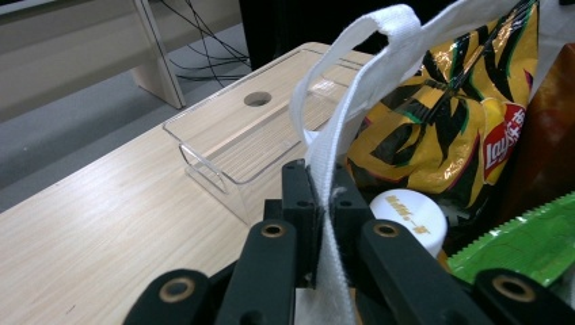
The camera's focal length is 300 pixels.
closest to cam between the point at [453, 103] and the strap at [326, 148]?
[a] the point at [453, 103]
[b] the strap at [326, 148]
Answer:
[b] the strap at [326, 148]
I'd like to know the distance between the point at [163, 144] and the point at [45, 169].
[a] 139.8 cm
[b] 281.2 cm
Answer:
[a] 139.8 cm
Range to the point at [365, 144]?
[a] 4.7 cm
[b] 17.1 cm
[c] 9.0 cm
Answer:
[b] 17.1 cm
